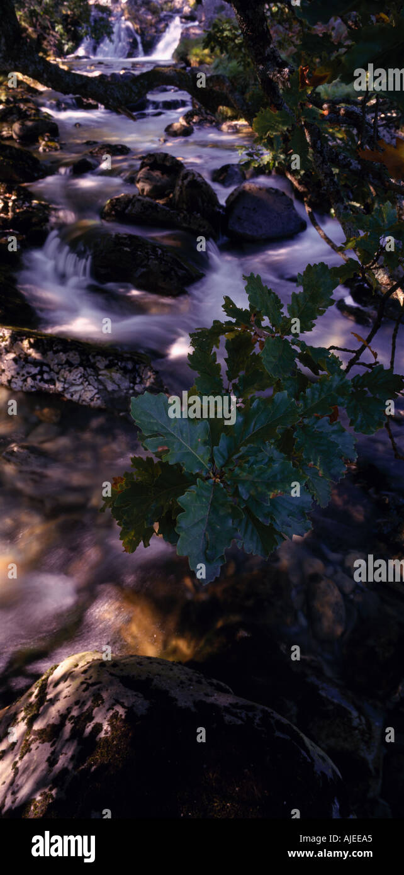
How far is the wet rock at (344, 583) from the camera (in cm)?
338.1
